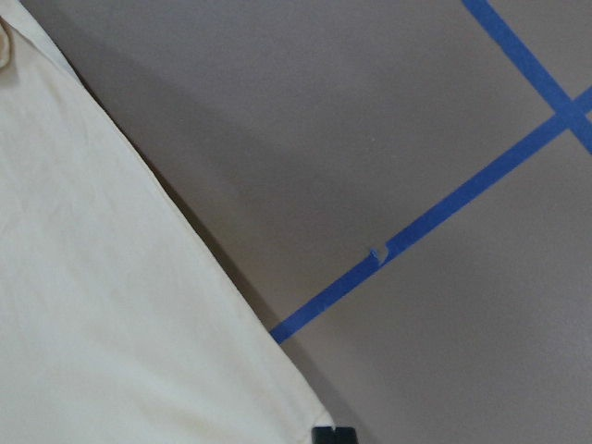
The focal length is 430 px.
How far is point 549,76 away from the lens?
0.744 ft

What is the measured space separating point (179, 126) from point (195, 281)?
99 mm

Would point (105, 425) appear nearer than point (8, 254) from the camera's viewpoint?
Yes

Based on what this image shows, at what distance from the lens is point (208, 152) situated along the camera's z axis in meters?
0.27

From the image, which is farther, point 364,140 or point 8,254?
point 8,254

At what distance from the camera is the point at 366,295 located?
0.25m

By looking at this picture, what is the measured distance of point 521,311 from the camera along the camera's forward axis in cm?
23.7

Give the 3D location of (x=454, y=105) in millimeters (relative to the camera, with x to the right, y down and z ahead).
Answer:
(87, -64, 238)

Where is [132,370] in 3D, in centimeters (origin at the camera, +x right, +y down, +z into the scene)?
(-9.6, 8.8, 25.0)

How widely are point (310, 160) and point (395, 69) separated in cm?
7.0

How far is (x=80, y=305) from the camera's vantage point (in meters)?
0.26

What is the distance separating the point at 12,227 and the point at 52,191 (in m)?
0.04

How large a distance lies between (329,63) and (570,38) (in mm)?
127

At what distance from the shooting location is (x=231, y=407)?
216 mm

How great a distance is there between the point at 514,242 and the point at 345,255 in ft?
0.31

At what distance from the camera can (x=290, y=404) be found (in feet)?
0.66

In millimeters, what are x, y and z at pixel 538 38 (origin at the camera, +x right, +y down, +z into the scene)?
(129, -97, 227)

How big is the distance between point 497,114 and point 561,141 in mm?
36

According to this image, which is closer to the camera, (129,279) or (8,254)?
(129,279)

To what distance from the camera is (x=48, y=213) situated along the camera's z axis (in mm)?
272

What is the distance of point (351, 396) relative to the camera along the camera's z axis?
0.26 metres
